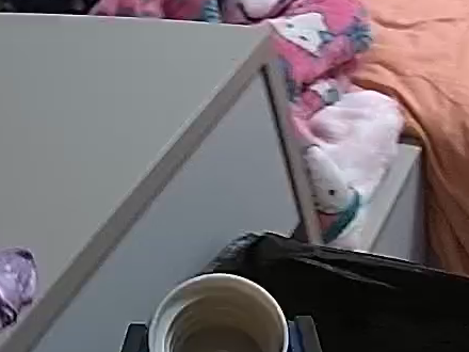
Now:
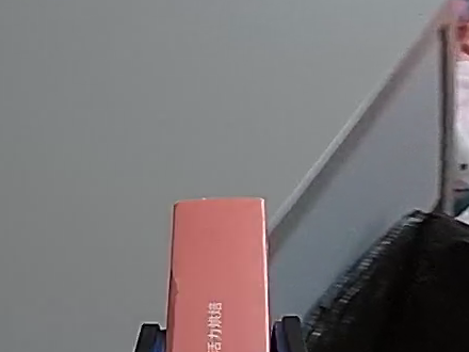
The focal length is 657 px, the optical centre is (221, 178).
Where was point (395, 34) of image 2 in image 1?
[210, 82]
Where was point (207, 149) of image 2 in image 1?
[41, 194]
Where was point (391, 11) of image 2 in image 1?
[214, 60]
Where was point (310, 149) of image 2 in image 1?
[118, 187]
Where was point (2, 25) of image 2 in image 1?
out of view
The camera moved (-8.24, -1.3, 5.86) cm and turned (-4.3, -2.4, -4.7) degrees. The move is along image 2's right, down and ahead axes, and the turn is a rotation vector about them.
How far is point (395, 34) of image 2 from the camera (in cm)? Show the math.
Same point in image 1: (210, 82)
Lens distortion: too large to triangulate
Depth by eye ≈ 35.1 cm
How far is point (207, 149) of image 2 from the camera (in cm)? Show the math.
Same point in image 1: (41, 194)
Lens distortion: too large to triangulate
Depth by eye ≈ 31.9 cm
